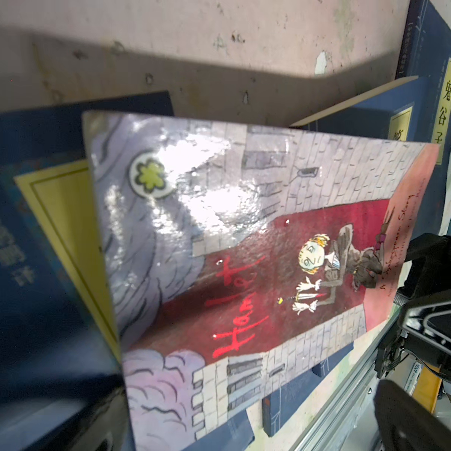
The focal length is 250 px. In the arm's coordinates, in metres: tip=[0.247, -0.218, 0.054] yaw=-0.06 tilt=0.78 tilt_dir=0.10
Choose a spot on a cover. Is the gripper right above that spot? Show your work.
Cover: at (254, 221)
Where the gripper would land: (225, 359)
Offset right in the image ~ 0.014 m
Offset up in the image ~ 0.054 m
Image right, in the arm's axes = (cos(yaw), sin(yaw)) = (cos(-0.06), sin(-0.06)) = (0.998, -0.060)
Image up, in the arm's axes = (-sin(yaw), cos(yaw)) = (0.060, 0.998)
Move = offset right * image right + offset up * image up = 0.014 * (0.998, -0.060) + 0.054 * (0.060, 0.998) = (0.017, 0.053) m
New position = tip + move = (0.247, -0.218) + (0.017, 0.053) = (0.264, -0.165) m
Distance to move = sqrt(0.017**2 + 0.053**2) = 0.056 m
Lined up (within 0.02 m)? 0.056 >= 0.02, so no
